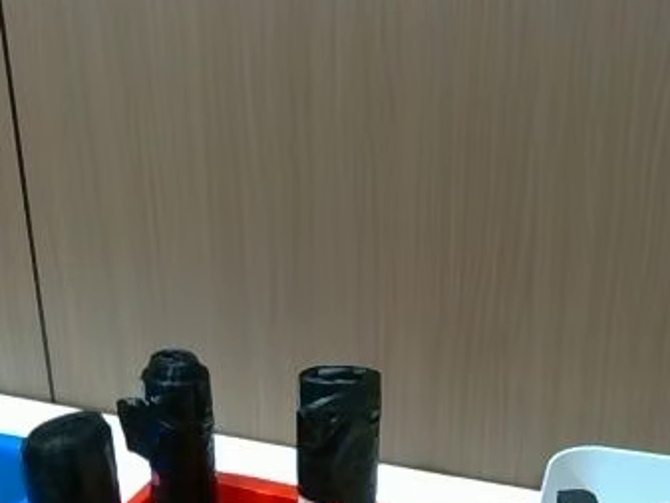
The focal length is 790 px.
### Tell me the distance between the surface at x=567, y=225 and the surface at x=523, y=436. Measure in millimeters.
The real-world distance between the surface at x=567, y=225 and the surface at x=523, y=436 is approximately 172 millimeters.

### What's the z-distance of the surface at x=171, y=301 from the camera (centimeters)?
Measured from the camera, the surface at x=171, y=301 is 67.7 centimeters away.

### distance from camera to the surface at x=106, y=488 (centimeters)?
Relative to the camera, the surface at x=106, y=488 sits at a depth of 37.2 centimeters.

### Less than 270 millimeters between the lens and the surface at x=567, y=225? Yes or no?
no

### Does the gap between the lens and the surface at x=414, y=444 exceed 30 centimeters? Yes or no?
yes

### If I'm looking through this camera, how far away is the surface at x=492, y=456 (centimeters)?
Relative to the camera, the surface at x=492, y=456 sits at a depth of 61.2 centimeters.

